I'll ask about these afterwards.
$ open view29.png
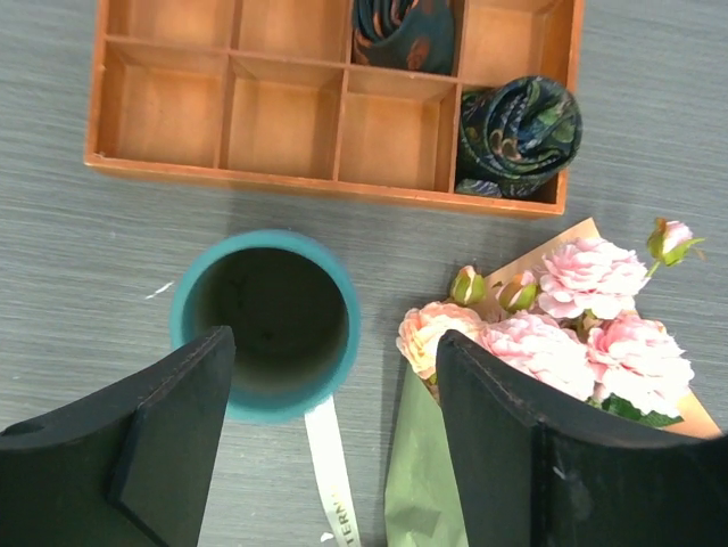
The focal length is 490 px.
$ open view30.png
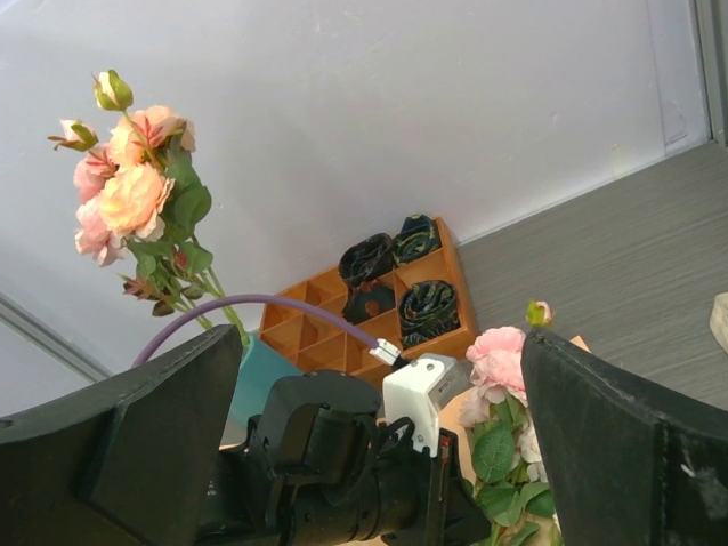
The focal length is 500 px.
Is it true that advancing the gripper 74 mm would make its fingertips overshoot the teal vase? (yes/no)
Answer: No.
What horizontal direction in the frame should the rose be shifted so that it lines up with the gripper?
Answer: Right.
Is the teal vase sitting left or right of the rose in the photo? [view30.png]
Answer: Right.
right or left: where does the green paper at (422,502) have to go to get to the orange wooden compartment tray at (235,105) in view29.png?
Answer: Left.
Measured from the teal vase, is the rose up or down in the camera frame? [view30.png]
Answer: Up.
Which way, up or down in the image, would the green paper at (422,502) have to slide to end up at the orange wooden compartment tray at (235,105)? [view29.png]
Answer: Up.
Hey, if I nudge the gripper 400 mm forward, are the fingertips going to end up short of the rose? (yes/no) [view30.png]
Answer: No.
